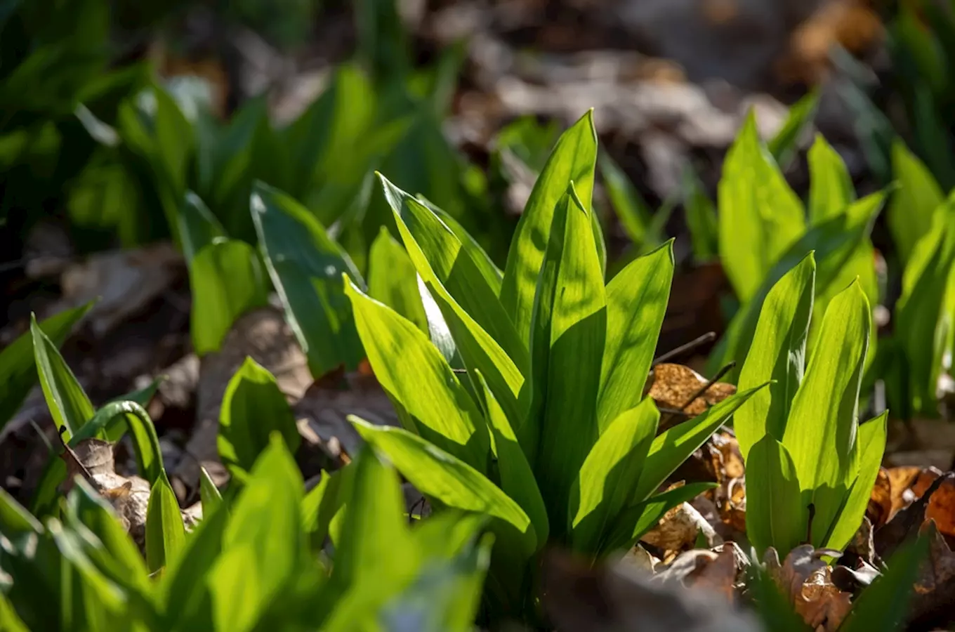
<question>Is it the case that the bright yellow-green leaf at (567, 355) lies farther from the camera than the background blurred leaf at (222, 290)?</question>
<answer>Nope.</answer>
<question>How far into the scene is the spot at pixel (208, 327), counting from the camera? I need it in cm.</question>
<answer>About 69.8 cm.</answer>
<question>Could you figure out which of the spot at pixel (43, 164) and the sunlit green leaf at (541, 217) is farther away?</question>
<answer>The spot at pixel (43, 164).</answer>
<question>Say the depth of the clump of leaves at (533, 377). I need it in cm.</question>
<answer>About 52.0 cm.</answer>
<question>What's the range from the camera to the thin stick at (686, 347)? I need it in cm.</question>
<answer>About 57.3 cm.</answer>
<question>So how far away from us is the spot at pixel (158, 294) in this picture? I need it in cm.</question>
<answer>About 78.7 cm.</answer>
